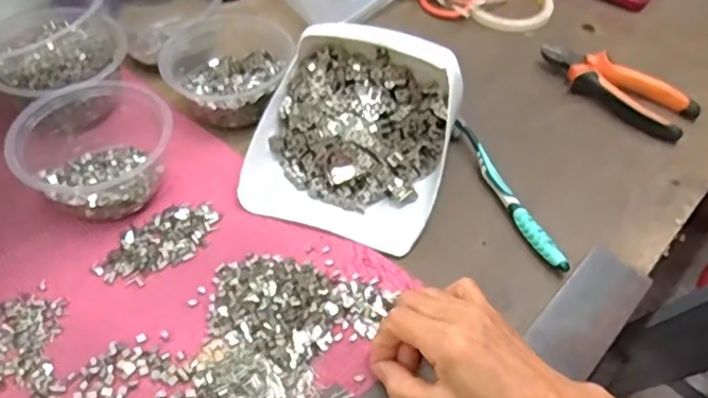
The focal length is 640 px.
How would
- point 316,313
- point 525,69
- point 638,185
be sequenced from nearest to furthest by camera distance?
point 316,313, point 638,185, point 525,69

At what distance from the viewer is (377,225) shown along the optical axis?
50.3cm

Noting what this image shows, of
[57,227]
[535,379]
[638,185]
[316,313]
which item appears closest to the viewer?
[535,379]

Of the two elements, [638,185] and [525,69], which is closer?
[638,185]

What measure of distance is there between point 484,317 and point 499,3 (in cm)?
46.0

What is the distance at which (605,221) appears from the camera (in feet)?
1.73

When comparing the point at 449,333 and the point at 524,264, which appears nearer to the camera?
the point at 449,333

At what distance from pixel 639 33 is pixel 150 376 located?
605mm

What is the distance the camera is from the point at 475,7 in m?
0.69

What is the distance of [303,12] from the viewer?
68.1cm

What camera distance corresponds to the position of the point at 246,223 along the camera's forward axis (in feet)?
1.63

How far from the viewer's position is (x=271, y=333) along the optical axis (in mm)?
429

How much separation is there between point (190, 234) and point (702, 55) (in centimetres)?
55.6

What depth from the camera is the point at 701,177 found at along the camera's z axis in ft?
1.81

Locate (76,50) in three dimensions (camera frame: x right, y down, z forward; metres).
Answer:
(-0.221, -0.118, 0.509)

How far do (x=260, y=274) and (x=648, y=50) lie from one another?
1.625ft

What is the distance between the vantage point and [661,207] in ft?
1.76

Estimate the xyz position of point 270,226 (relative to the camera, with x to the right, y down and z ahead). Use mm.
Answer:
(-65, 21, 496)

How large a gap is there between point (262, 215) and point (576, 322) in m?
0.25

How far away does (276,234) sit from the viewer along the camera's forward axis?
492 millimetres

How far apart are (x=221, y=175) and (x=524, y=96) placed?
0.30 m

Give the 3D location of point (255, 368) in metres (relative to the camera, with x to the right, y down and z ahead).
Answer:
(-0.064, 0.110, 0.416)

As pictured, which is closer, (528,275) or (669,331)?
(528,275)
